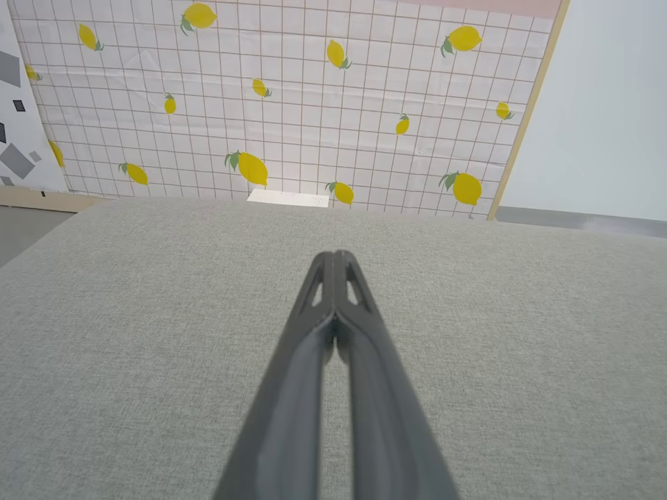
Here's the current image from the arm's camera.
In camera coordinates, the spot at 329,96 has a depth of 79.0 centimeters.
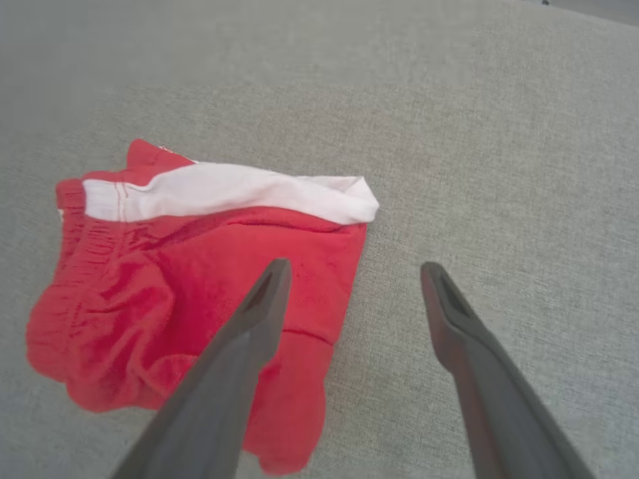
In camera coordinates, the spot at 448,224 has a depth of 18.9 centimeters.
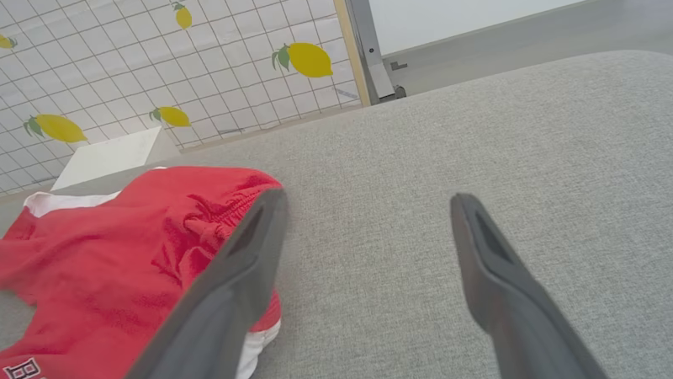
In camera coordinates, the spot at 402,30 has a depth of 99.0 centimeters.
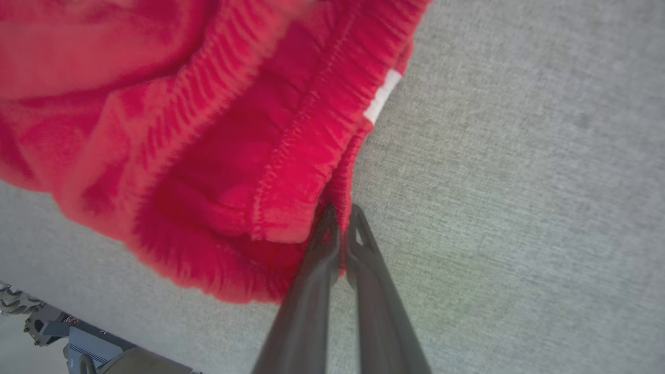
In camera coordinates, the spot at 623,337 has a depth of 9.5 centimeters.
